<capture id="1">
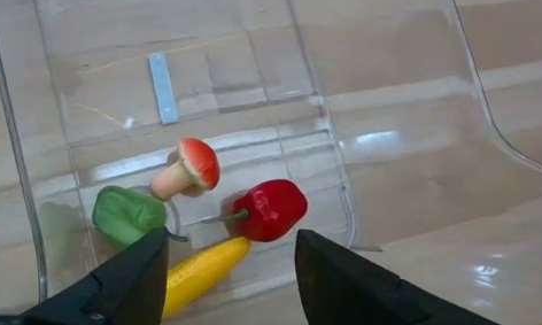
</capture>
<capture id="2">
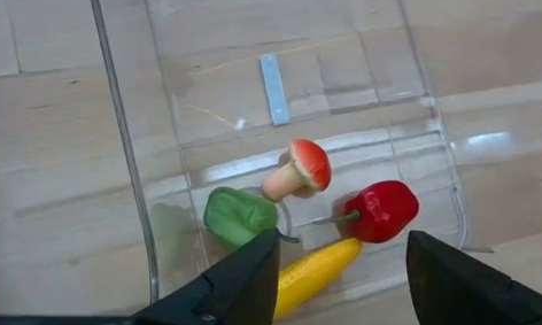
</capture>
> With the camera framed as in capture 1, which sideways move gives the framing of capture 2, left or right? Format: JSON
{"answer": "left"}
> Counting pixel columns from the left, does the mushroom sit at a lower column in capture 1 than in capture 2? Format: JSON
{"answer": "yes"}
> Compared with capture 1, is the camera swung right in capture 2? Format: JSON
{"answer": "no"}
